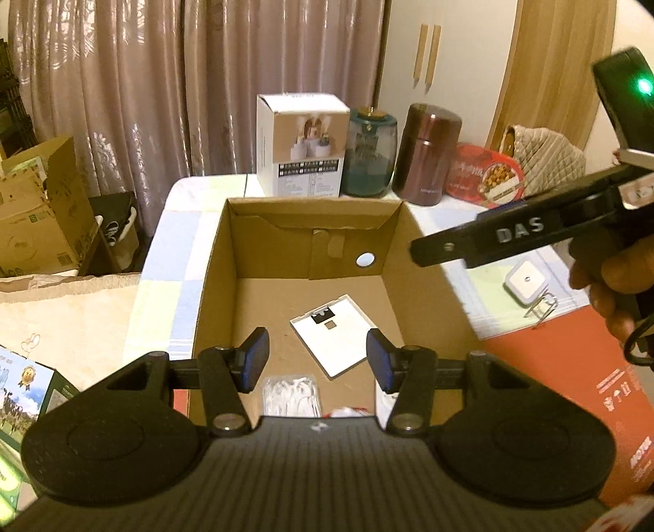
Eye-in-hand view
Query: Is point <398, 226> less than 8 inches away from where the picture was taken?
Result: No
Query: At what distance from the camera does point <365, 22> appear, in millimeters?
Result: 1066 millimeters
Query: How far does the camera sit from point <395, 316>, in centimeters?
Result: 38.6 centimeters
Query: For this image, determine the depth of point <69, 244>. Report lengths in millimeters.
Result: 737 millimeters
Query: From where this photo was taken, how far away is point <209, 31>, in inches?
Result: 37.0 inches
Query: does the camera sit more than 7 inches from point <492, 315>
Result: Yes
